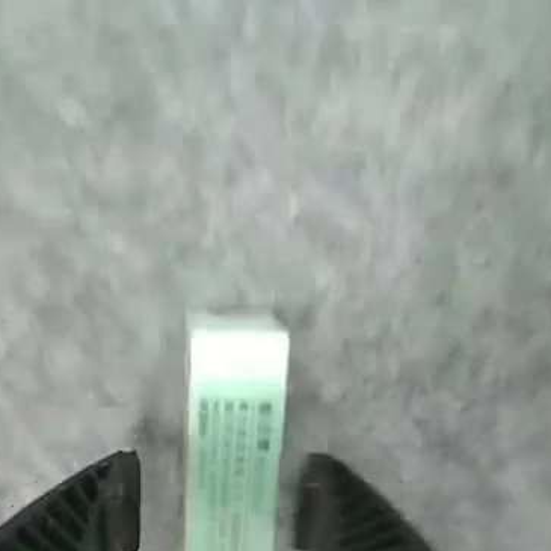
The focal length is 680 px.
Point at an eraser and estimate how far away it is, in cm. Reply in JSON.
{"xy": [236, 453], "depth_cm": 11.2}
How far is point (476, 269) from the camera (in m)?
0.129
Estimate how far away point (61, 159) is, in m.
0.115
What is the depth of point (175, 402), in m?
0.128
